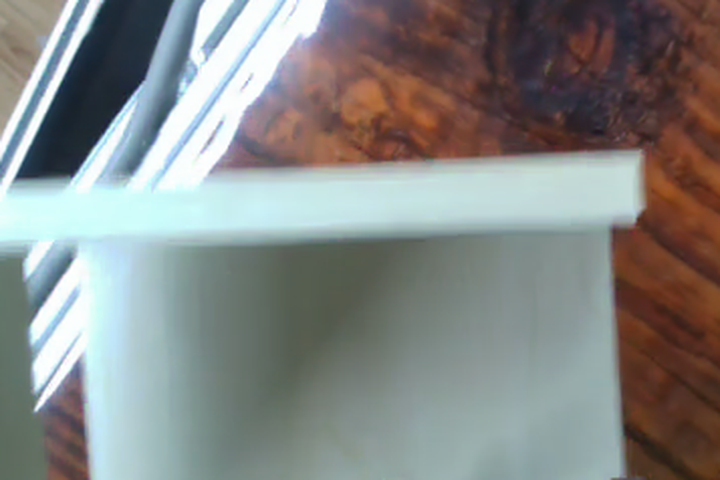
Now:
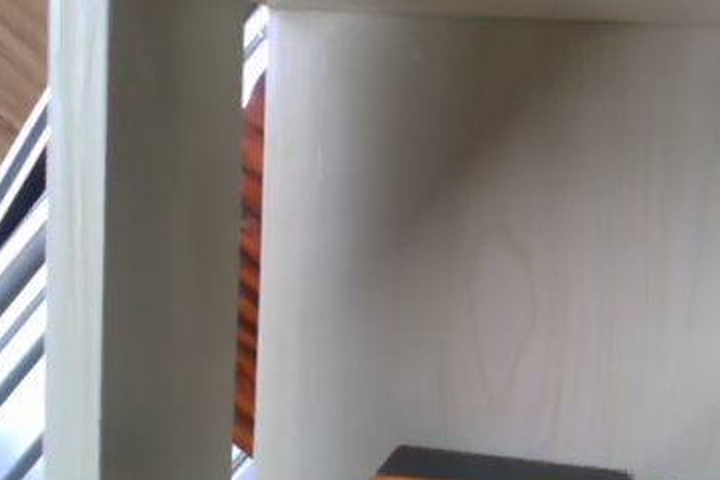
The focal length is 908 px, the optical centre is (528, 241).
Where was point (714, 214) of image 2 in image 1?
[530, 406]
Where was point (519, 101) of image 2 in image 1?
[329, 314]
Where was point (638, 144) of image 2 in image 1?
[448, 344]
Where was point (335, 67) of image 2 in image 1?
[147, 298]
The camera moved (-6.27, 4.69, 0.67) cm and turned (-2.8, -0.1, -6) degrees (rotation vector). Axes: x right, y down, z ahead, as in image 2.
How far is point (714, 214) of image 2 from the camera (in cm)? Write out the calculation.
Same point in image 1: (530, 406)
Lens distortion: small
Corrected for the turn = (530, 406) rotated by (2.8, 0.1, 6) degrees = (517, 360)
Disparity in x = 517 - 714 = -197 px
Pixels from centre = 517 - 528 = -11 px
Depth = (focal length × move right - pixels from centre × move ahead) / disparity = (908 × (-6.27) - (-11) × 0.67) / (-197) = (-5693.16 - (-7.37)) / (-197) = -5685.79 / (-197) = 28.9 cm
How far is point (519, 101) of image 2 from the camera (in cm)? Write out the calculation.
Same point in image 1: (329, 314)
Lens distortion: small
Corrected for the turn = (329, 314) rotated by (2.8, 0.1, 6) degrees = (327, 249)
Disparity in x = 327 - 519 = -192 px
Pixels from centre = 327 - 528 = -201 px
Depth = (focal length × move right - pixels from centre × move ahead) / disparity = (908 × (-6.27) - (-201) × 0.67) / (-192) = (-5693.16 - (-134.67)) / (-192) = -5558.49 / (-192) = 29.0 cm
